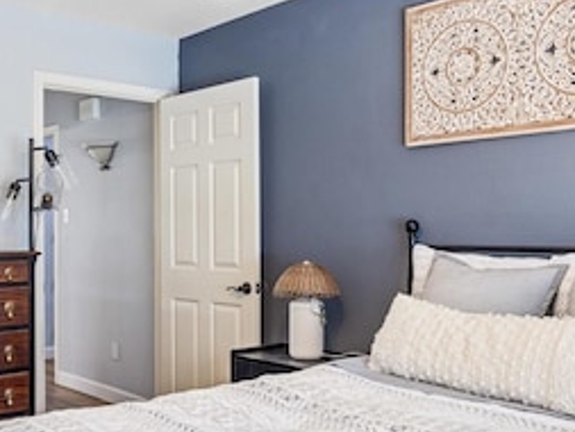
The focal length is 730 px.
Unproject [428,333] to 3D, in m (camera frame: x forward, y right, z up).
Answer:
(2.41, 0.44, -0.38)

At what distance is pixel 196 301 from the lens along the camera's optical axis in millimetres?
4250

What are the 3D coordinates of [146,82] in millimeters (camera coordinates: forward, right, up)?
(4477, -886, 824)

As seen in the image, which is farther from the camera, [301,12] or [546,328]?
[301,12]

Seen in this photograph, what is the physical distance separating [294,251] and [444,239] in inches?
36.2

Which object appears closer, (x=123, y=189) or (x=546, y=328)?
(x=546, y=328)

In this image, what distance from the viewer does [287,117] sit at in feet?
13.1

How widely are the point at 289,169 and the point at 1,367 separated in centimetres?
180

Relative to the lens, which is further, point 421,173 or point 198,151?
point 198,151

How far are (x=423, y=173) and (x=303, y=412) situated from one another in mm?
1653

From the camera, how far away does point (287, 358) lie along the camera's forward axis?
344 cm

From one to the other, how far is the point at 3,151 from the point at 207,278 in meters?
1.34

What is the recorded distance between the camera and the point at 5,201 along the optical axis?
377 centimetres

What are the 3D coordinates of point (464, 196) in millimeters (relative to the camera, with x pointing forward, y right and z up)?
(3213, 736, 78)

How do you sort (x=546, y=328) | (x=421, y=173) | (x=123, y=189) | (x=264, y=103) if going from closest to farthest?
(x=546, y=328) → (x=421, y=173) → (x=264, y=103) → (x=123, y=189)

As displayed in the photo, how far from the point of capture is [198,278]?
167 inches

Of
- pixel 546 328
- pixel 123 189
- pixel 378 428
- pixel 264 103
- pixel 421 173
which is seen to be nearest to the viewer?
pixel 378 428

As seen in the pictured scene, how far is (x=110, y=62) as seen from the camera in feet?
14.0

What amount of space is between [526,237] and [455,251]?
0.97 feet

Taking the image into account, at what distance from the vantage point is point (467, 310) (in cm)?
253

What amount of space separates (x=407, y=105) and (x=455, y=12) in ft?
1.43

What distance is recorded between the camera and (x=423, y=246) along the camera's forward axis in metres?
3.18

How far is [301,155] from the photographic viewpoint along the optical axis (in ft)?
12.8
